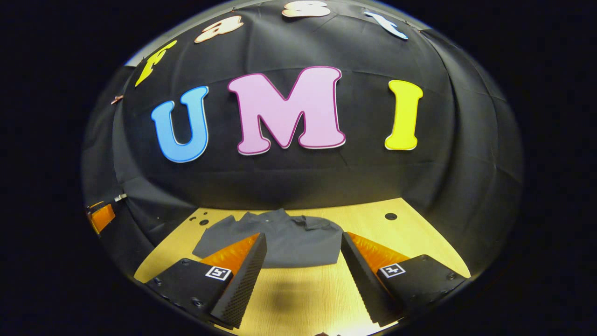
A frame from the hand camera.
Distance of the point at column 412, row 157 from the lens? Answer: 19.0 inches or so.
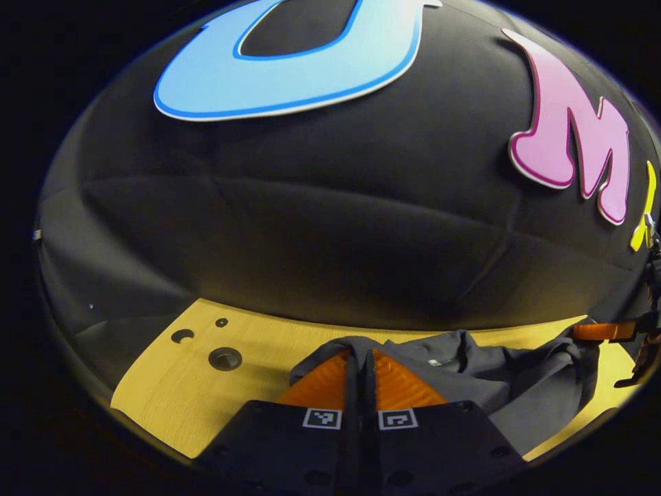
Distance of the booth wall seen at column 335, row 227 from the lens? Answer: 8.4 inches or so.
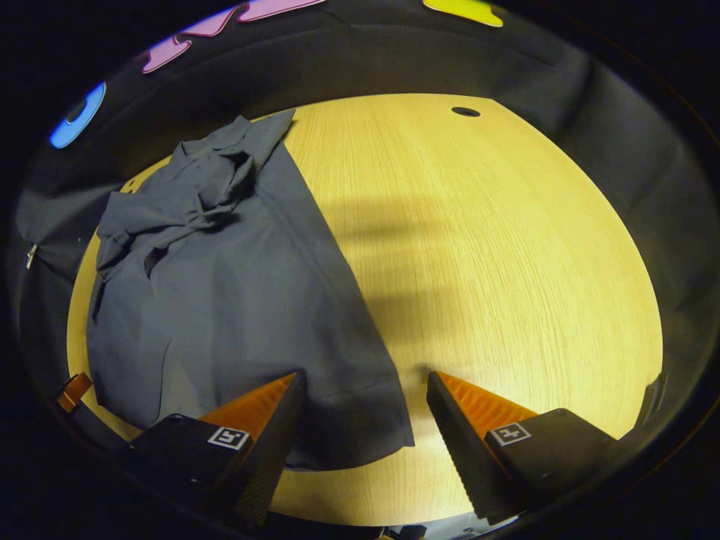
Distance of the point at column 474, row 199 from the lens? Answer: 8.6 inches or so.
